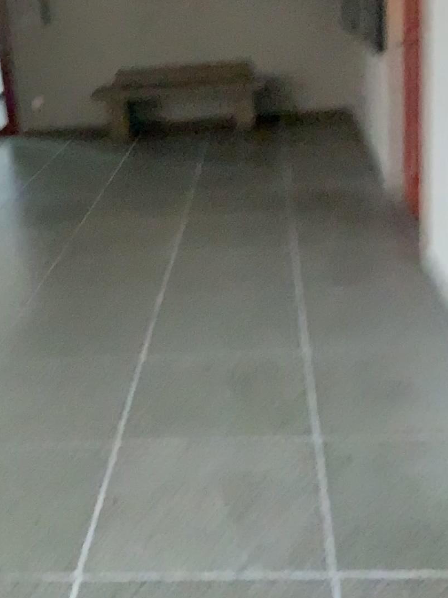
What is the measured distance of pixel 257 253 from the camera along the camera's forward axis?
15.4ft

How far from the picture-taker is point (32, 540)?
8.49ft

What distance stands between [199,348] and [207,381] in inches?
11.4

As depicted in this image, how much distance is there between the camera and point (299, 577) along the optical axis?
7.80 feet

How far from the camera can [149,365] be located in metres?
3.54

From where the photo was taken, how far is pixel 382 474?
2775 mm

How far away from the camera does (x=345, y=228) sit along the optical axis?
197 inches

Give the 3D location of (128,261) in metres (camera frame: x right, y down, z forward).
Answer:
(-0.51, -0.20, 4.70)

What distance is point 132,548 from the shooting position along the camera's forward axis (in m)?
2.52

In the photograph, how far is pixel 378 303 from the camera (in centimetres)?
399

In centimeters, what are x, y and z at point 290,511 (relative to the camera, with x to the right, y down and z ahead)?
(19, 61, 264)

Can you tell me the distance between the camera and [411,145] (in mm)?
4843

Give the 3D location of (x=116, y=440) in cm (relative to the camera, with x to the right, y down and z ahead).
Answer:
(-37, 48, 305)
